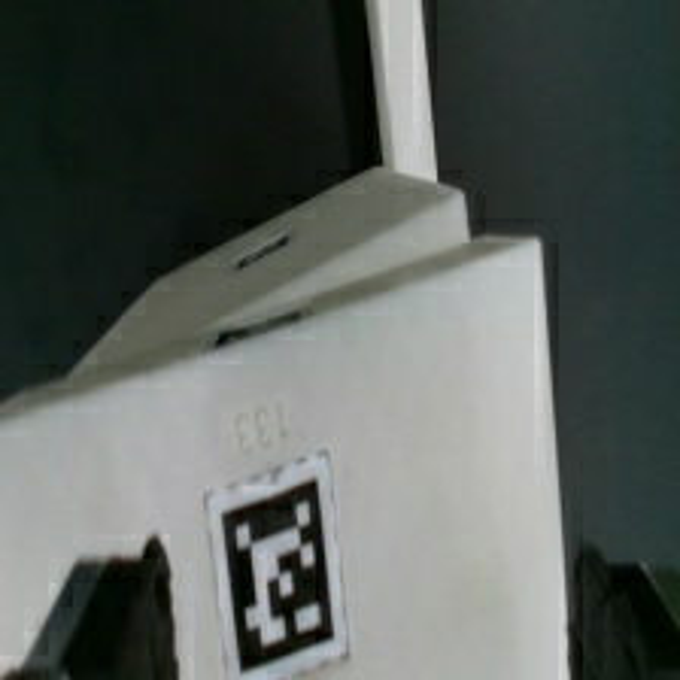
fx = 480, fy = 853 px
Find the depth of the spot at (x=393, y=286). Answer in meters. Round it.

0.10 meters

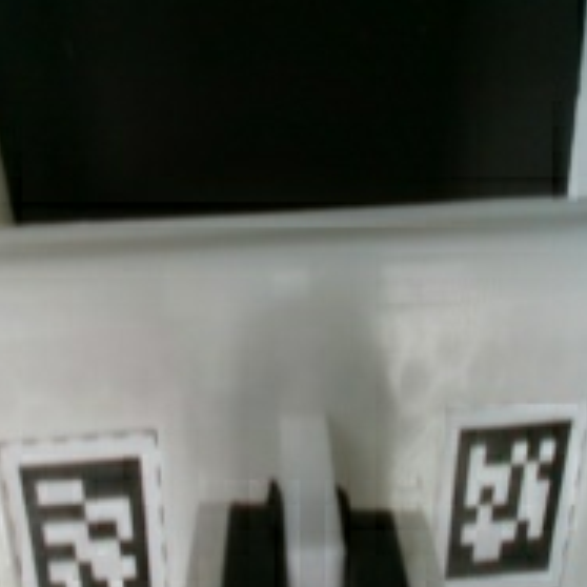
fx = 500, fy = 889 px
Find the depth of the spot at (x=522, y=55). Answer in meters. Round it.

0.13 meters

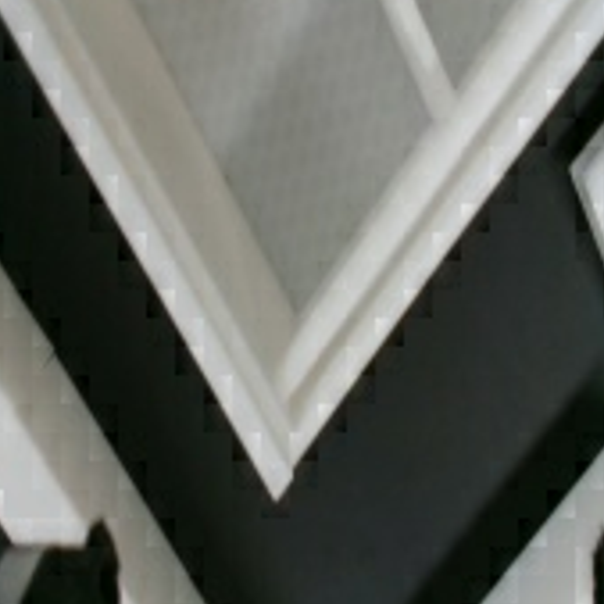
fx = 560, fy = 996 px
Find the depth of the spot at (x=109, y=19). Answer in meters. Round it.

0.16 meters

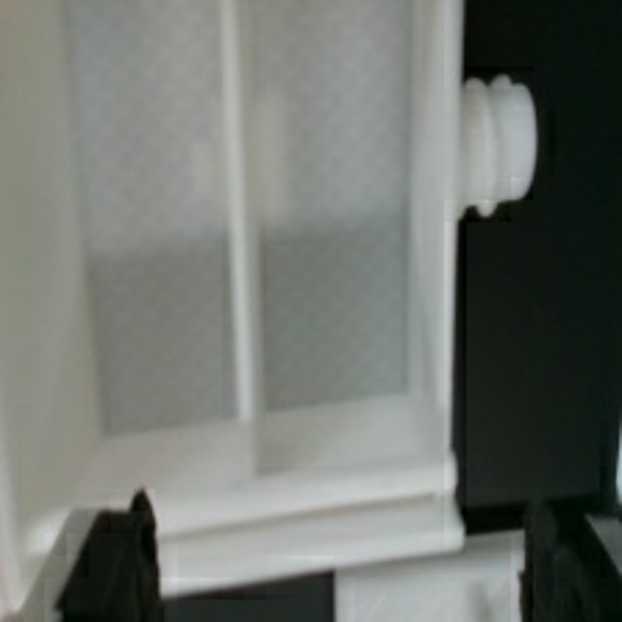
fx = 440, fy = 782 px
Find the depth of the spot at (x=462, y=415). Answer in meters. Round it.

0.19 meters

